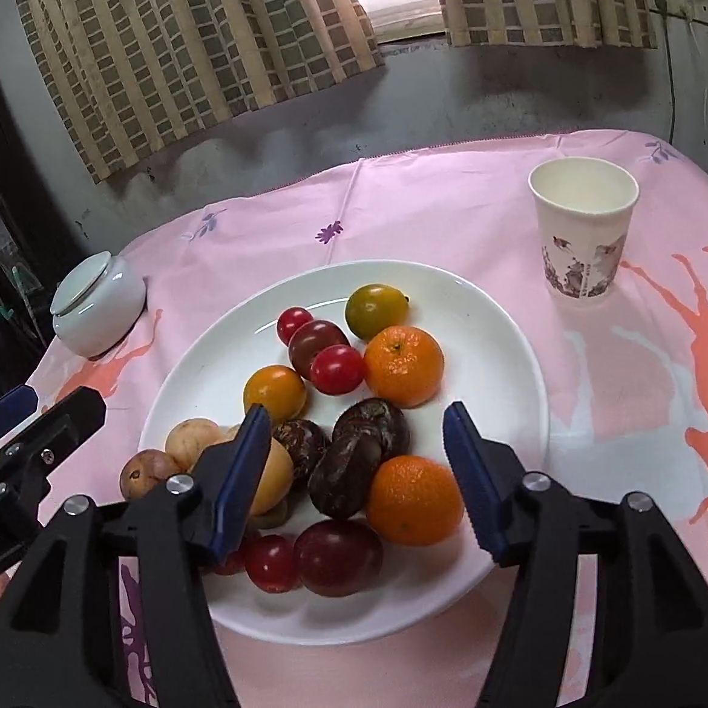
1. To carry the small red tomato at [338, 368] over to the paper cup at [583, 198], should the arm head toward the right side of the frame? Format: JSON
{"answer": "yes"}
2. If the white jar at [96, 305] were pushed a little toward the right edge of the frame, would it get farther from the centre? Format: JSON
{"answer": "no"}
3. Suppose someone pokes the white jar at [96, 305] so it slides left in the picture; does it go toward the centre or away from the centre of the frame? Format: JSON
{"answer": "away from the centre"}
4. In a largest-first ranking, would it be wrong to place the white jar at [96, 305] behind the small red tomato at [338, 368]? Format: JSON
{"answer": "yes"}
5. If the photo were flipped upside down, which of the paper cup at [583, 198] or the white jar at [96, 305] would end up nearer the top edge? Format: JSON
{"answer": "the white jar"}
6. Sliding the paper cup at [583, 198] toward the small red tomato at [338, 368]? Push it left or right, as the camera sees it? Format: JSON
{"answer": "left"}
